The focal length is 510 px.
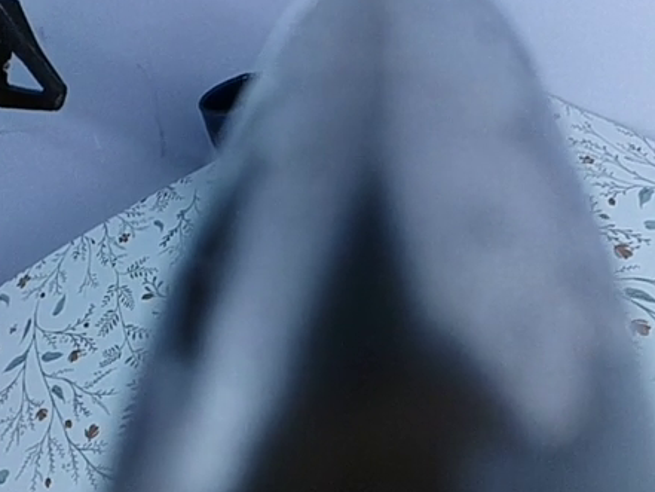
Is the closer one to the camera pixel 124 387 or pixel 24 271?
pixel 124 387

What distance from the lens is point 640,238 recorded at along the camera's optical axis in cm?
34.2

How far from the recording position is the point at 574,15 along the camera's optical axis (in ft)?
1.47

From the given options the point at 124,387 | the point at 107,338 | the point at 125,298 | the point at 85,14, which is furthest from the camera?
the point at 85,14

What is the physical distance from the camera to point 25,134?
470 mm

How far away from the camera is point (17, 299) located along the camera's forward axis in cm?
44.5

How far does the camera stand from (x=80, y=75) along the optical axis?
0.48m

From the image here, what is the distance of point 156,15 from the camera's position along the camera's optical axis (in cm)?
50.0

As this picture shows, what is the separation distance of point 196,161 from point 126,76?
140 mm

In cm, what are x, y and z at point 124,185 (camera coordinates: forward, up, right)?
(56.4, 7.2, -24.1)

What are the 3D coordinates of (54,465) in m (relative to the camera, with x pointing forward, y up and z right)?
(0.296, -0.149, -0.194)

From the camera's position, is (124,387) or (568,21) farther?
(568,21)

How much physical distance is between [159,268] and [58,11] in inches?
11.44

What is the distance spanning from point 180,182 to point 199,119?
95 mm

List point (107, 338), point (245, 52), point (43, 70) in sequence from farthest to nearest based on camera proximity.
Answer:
point (245, 52), point (107, 338), point (43, 70)

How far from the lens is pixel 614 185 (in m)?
0.39

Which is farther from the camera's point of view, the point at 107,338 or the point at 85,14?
the point at 85,14

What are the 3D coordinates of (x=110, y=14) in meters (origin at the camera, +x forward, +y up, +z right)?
(0.470, 0.245, -0.236)

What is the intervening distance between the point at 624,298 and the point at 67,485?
40.1 cm

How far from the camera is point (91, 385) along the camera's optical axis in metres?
0.34

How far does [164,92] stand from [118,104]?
56 mm

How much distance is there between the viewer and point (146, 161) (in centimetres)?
56.9

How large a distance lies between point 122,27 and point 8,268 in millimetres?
298
